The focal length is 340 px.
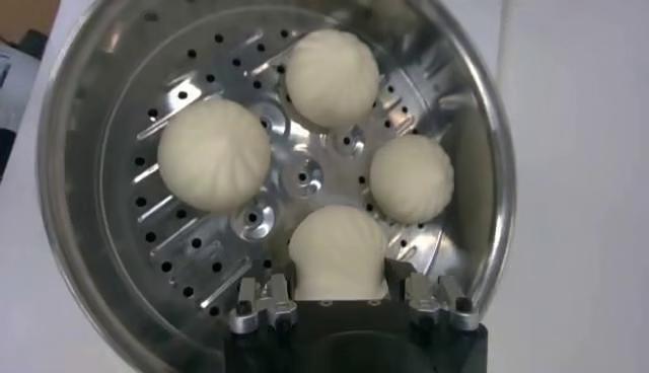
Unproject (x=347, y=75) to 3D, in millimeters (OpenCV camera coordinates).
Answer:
(15, -85, 242)

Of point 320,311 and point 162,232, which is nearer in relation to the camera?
point 320,311

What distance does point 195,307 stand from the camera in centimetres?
23.3

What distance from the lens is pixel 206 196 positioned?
0.688 ft

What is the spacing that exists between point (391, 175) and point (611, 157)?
32.8 centimetres

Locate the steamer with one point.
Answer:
[123, 305]

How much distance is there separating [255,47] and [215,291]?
193mm

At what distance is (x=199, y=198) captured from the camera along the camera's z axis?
211 mm

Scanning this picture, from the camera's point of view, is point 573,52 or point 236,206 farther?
point 573,52

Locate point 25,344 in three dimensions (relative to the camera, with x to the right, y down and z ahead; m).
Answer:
(-0.288, 0.145, 0.317)

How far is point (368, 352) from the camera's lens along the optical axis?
128mm

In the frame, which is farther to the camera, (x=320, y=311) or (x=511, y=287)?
(x=511, y=287)

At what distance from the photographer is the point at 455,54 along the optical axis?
261 mm

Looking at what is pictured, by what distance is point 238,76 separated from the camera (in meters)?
0.26

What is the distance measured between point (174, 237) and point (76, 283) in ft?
0.28

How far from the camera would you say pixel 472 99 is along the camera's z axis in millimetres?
271

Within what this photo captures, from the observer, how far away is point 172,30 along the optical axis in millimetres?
241

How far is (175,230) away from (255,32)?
0.17 metres
